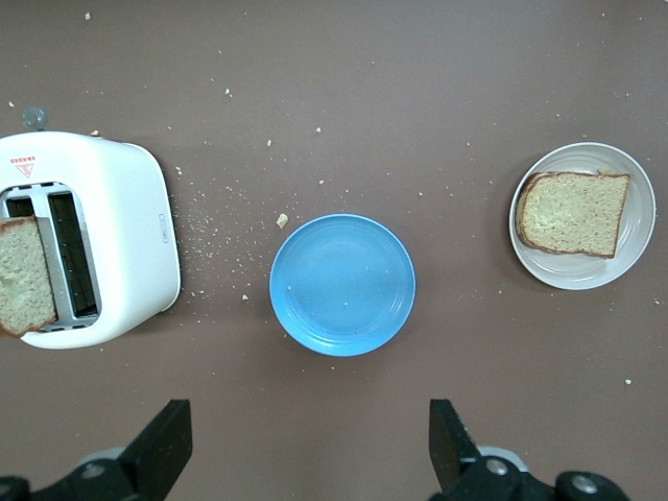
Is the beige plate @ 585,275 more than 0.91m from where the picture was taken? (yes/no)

No

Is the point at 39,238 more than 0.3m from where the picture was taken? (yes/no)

Yes

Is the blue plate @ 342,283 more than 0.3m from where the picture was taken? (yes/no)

Yes

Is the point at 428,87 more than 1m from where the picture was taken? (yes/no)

No

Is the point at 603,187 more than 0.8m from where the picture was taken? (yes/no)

No

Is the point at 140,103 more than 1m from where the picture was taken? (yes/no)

No

